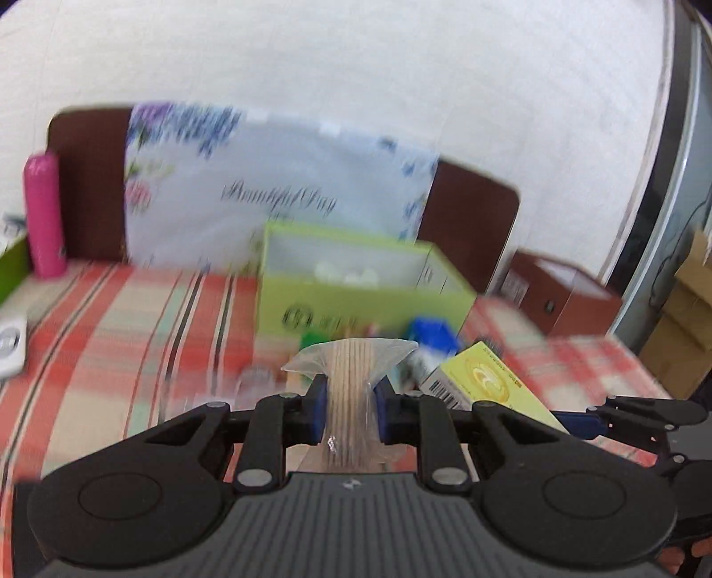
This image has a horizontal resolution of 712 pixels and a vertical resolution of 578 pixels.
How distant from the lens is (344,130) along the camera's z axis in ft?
1.447

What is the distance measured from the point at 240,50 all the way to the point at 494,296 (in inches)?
27.41

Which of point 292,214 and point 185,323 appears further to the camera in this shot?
point 292,214

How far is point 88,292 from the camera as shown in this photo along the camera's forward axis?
36.1 cm

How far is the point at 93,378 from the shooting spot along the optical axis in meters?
0.260

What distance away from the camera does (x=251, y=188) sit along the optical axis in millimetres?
448

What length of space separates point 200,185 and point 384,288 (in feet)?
0.988

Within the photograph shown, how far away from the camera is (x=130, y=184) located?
38.5 centimetres

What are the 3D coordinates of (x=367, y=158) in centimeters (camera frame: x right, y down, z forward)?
(2.5, -21.5, 47.0)

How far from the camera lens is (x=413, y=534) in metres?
0.044

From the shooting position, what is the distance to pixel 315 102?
1.391 ft

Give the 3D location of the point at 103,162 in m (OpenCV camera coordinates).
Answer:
(-0.367, -0.205, 0.358)

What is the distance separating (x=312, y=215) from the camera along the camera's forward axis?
1.621 feet

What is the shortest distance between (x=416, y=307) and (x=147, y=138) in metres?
0.442

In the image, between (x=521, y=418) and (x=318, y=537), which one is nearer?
(x=318, y=537)

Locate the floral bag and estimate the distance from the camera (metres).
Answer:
(277, 187), 0.459 metres

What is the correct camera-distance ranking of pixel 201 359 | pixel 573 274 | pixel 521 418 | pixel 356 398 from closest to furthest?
pixel 521 418 < pixel 356 398 < pixel 201 359 < pixel 573 274

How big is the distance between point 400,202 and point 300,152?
183 mm
